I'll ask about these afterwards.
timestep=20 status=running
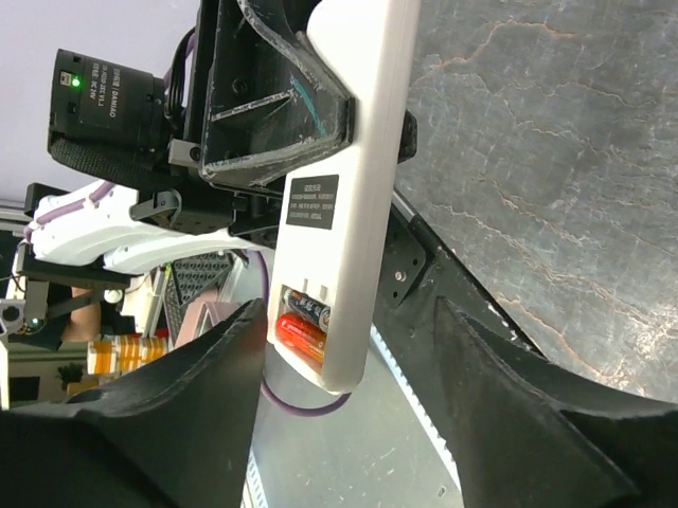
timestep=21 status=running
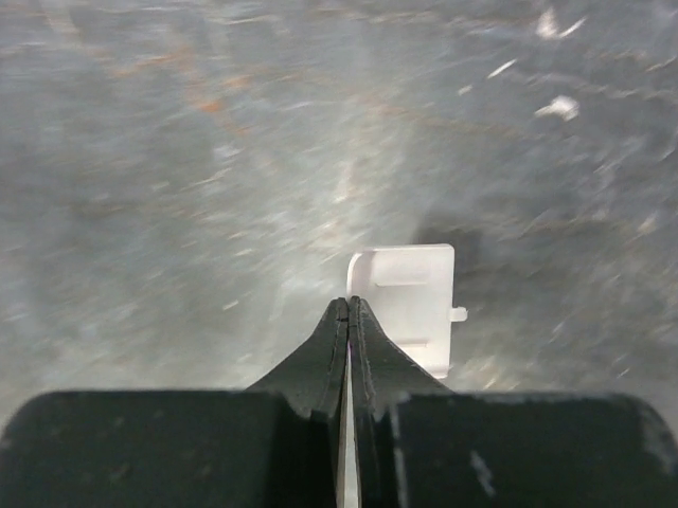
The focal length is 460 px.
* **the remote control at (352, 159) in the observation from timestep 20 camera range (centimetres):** 13.4
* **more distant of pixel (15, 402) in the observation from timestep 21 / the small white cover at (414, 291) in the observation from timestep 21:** pixel (15, 402) in the observation from timestep 21
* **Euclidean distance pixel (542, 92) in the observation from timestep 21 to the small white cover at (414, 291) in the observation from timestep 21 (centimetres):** 7.6
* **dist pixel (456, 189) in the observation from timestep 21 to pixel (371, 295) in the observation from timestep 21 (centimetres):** 4.9
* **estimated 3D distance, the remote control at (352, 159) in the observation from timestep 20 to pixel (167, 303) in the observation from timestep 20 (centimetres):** 97.3
